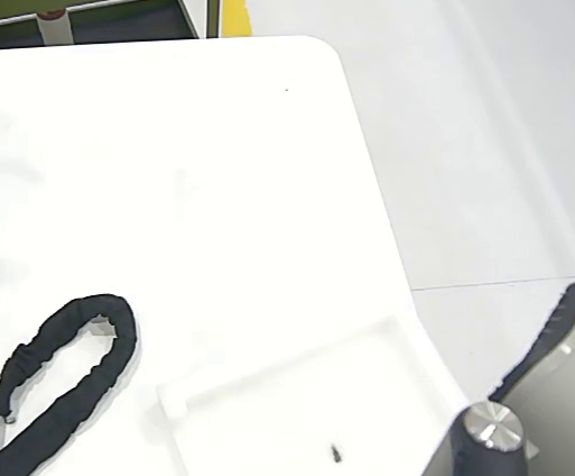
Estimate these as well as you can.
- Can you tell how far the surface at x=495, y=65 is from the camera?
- 176.7 centimetres.
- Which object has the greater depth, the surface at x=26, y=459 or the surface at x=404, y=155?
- The surface at x=404, y=155.
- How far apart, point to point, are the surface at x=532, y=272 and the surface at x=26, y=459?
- 128.0 centimetres.
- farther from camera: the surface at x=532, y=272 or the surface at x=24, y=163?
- The surface at x=532, y=272.
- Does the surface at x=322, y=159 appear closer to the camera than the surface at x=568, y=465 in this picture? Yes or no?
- No.
